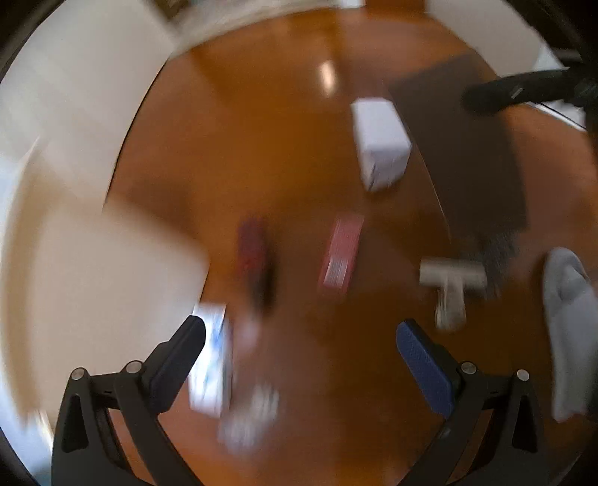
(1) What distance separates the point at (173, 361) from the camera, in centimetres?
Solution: 7.4 centimeters
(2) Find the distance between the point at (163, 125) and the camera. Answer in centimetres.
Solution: 42.7 centimeters
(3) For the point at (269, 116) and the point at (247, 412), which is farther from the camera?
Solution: the point at (269, 116)
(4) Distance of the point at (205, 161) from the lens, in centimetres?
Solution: 35.4 centimeters
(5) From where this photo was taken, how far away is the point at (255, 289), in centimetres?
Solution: 26.8 centimeters
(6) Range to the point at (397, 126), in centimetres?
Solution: 21.0 centimeters
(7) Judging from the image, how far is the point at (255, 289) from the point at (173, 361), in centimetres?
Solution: 19.5 centimeters
